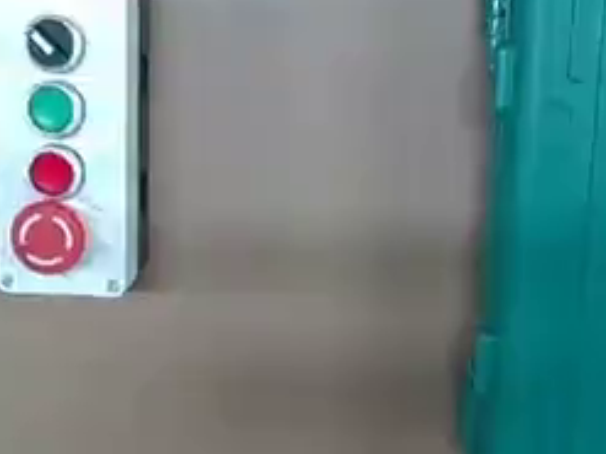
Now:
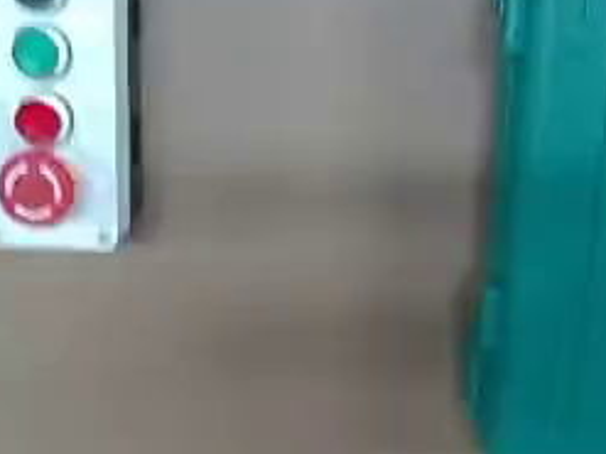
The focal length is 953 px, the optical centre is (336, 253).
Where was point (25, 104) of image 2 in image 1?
[39, 157]
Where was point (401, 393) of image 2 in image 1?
[398, 440]
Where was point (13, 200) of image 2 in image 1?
[26, 247]
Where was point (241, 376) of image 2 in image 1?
[243, 422]
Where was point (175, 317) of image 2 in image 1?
[179, 364]
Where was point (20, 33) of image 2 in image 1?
[37, 90]
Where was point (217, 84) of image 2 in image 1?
[221, 140]
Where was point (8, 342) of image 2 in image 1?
[16, 388]
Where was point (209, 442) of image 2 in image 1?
out of view
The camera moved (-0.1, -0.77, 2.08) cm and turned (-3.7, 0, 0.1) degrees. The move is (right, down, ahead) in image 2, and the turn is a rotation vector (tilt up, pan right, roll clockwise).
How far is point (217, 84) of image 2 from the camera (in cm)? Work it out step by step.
Match in image 1: (221, 140)
Lens distortion: small
Without the rotation = (221, 140) rotated by (3.7, 0, -0.1) degrees = (220, 77)
Parallax in y = 77 − 84 = -7 px, too small to triangulate
Depth ≈ 53.8 cm
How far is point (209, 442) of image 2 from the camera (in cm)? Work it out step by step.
Match in image 1: out of view, so can't triangulate
Depth ≈ 59.9 cm
